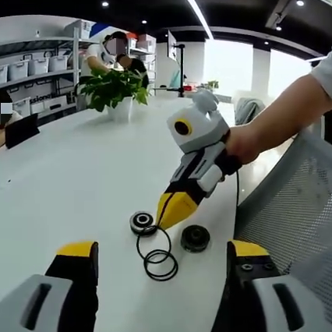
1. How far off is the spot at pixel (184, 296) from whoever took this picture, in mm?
The spot at pixel (184, 296) sits about 156 millimetres away.
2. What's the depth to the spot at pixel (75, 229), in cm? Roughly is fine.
Around 24 centimetres.
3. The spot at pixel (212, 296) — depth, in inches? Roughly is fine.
The depth is 6 inches.
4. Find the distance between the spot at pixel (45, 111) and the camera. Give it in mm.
1781 millimetres or so.
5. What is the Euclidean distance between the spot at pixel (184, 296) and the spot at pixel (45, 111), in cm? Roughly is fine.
roughly 254 centimetres
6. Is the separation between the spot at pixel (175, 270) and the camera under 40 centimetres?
Yes
